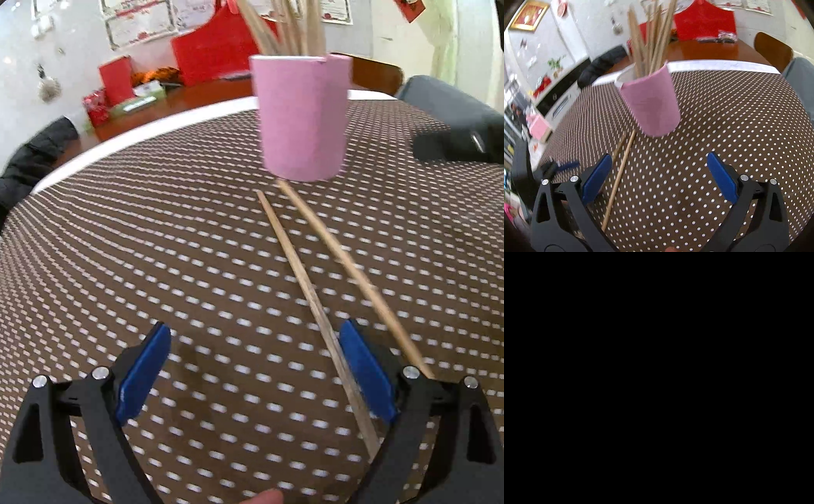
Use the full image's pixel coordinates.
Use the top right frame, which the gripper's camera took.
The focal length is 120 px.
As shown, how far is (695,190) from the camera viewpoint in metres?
0.133

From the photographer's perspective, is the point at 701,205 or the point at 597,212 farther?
the point at 597,212

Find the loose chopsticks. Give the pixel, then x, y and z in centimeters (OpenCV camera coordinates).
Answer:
(620, 170), at (-6.6, 8.6, 18.0)

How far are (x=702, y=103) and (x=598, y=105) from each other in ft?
1.037

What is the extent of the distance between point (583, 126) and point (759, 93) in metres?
0.480

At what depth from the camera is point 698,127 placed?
0.657 ft

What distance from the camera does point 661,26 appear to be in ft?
0.464

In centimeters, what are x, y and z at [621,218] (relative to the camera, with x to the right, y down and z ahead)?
(-5.7, 14.8, 12.6)

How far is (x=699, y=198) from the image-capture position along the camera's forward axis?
0.124m

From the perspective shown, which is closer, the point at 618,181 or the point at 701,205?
the point at 701,205

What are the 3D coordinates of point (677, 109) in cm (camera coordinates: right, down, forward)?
(3.1, -1.8, 20.6)

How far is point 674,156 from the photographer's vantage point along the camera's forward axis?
17.7cm

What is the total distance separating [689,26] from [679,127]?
73.0 centimetres

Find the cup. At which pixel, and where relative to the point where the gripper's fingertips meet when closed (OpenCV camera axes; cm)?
(651,104), offset (-1.2, -5.7, 3.5)

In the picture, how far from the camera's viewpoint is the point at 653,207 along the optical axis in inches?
5.17

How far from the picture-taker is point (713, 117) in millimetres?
201

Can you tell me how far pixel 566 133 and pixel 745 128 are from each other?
48.9cm

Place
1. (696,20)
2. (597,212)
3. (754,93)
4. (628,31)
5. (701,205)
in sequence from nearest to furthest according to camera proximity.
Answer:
(701,205)
(597,212)
(754,93)
(696,20)
(628,31)

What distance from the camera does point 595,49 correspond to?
1.062m
